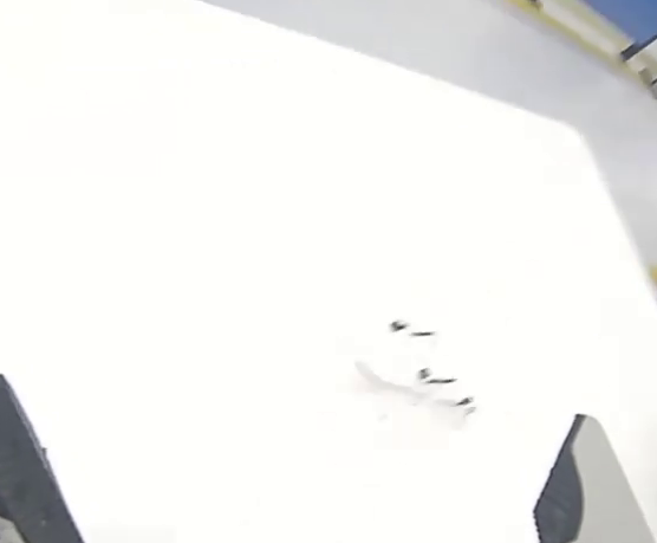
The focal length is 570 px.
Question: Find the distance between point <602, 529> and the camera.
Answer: 9.0 cm.

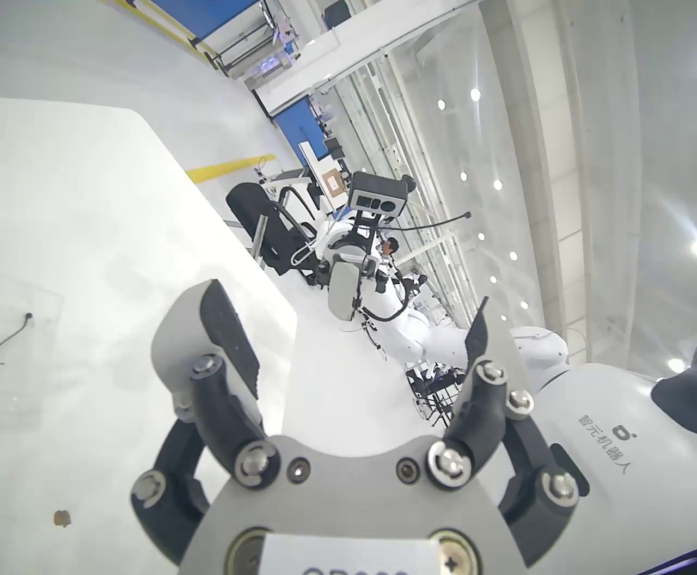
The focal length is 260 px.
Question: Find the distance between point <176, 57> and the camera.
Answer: 249.5 cm.

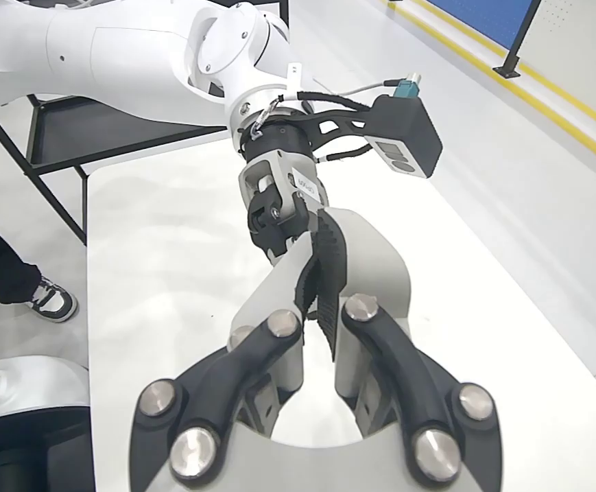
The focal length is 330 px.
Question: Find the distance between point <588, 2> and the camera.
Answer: 122.1 cm.

